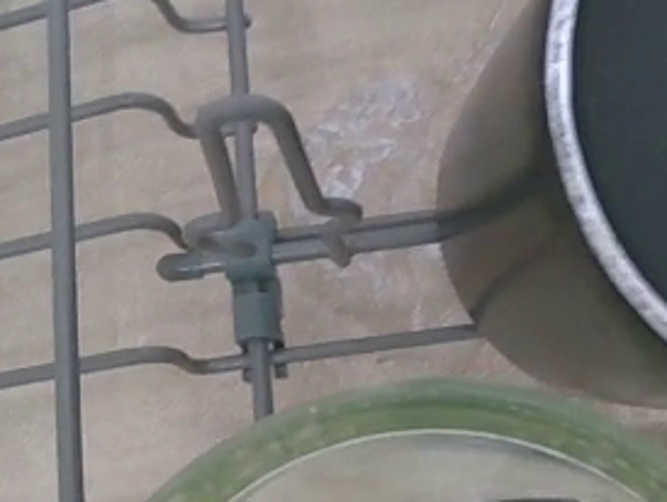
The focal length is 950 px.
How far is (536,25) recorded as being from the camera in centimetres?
11.3

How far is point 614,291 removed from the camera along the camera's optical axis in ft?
0.343

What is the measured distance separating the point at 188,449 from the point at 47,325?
2.05 inches

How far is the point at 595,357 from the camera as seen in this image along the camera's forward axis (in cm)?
13.5

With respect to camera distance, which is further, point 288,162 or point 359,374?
point 359,374

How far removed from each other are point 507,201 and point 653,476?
2.27 inches

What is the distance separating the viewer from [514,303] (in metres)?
0.154

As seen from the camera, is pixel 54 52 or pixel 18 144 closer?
pixel 54 52

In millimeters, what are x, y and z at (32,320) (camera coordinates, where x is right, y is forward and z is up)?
(-79, 264, -19)

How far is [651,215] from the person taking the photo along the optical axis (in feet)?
0.344

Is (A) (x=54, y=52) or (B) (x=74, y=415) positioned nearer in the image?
(B) (x=74, y=415)

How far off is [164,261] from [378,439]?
0.455ft

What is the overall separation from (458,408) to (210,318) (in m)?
0.177

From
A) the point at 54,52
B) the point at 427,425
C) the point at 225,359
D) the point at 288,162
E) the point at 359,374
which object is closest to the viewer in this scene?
the point at 427,425

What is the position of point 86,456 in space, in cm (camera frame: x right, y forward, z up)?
(-6.3, 25.1, -5.3)

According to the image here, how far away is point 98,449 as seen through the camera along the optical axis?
251 millimetres

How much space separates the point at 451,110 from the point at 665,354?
0.168 m

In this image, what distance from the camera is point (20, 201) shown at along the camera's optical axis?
10.87 inches

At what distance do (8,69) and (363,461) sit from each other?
235mm

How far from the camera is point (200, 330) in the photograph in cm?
25.6

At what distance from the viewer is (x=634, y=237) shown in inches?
4.10

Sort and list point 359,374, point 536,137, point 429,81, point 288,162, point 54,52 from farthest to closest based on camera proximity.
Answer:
1. point 429,81
2. point 359,374
3. point 54,52
4. point 288,162
5. point 536,137

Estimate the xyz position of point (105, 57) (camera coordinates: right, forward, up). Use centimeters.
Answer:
(-6.5, 28.8, 5.6)
